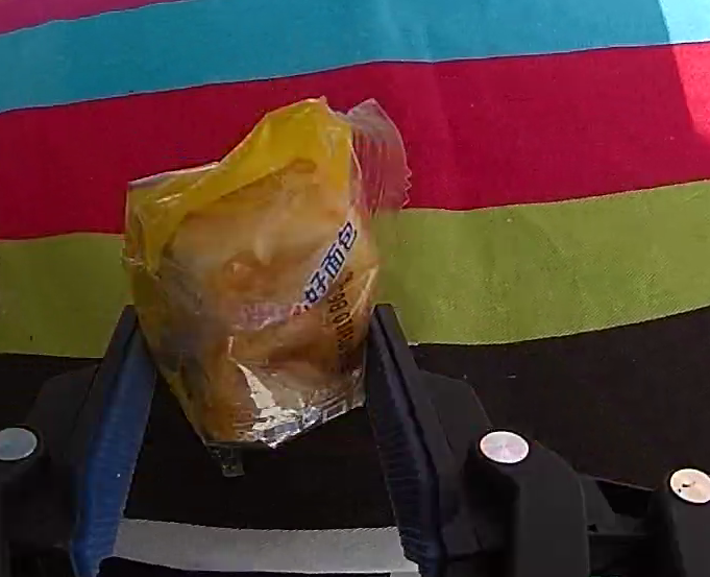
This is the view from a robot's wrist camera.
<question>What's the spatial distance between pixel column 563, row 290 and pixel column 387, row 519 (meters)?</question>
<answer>0.074 m</answer>
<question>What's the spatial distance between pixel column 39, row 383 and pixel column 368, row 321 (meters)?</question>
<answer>0.106 m</answer>
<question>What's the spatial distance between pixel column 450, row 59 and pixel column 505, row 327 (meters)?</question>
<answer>0.107 m</answer>
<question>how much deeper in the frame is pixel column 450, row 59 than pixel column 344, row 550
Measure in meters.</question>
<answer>0.080 m</answer>
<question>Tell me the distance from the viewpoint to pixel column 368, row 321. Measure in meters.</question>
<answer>0.108 m</answer>
